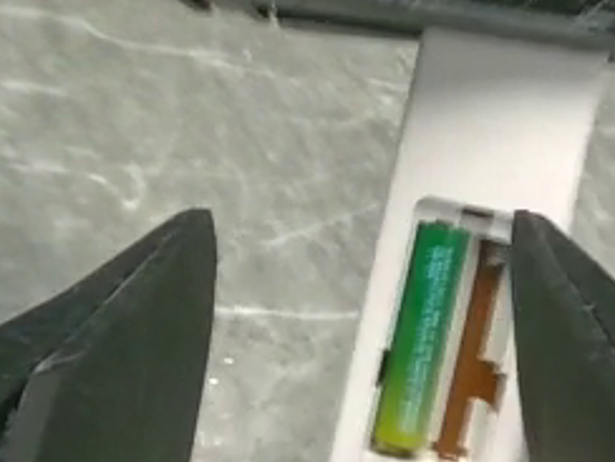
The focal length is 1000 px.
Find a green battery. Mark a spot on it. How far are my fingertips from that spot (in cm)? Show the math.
Where the fingertips would meet: at (359, 236), depth ≈ 14.9 cm
Green battery: at (439, 251), depth ≈ 19.1 cm
Ahead = object depth - fingertip depth = 19.1 - 14.9 = 4.2 cm
Right of the fingertips ≈ 1.4 cm
Down from the fingertips ≈ 0.8 cm
Straight-line distance = √(ahead² + right² + down²) = √(4.2² + 1.4² + 0.8²) = 4.5 cm
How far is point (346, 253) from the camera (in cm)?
43.8
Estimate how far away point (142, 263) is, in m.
0.119
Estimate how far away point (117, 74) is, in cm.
46.3
